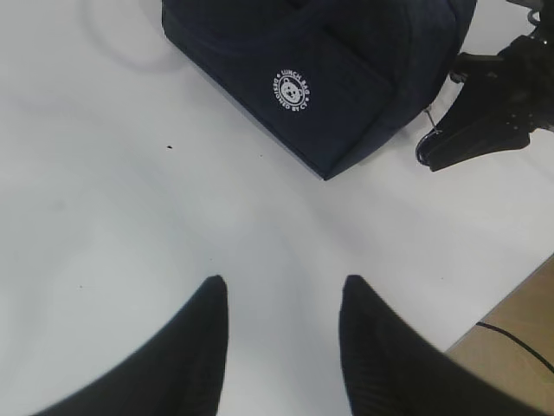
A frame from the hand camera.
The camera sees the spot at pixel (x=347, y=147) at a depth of 34.3 centimeters.
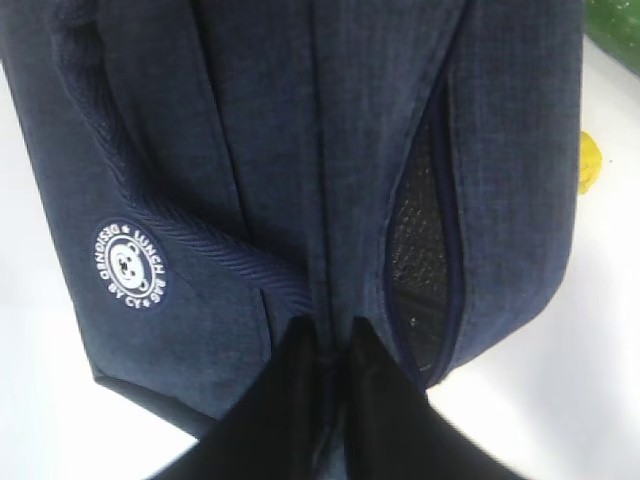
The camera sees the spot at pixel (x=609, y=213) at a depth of 33.7 centimeters.
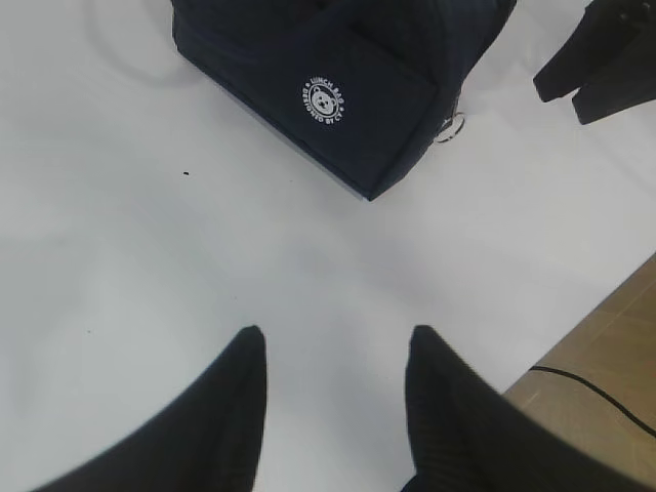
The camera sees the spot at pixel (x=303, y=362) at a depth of 35.5 centimeters.
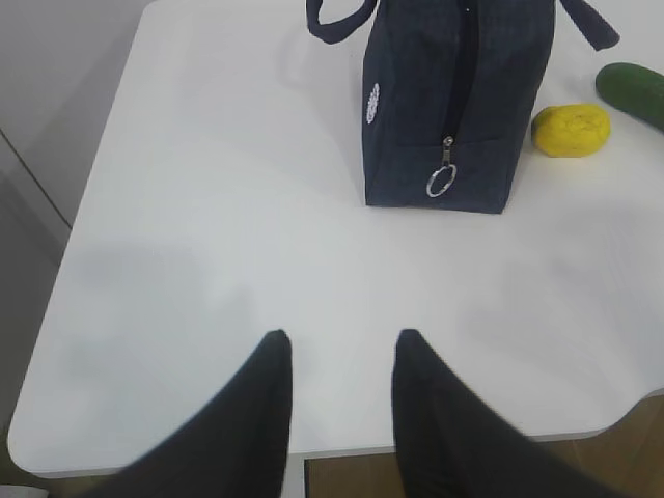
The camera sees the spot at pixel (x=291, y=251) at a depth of 44.2 centimeters.
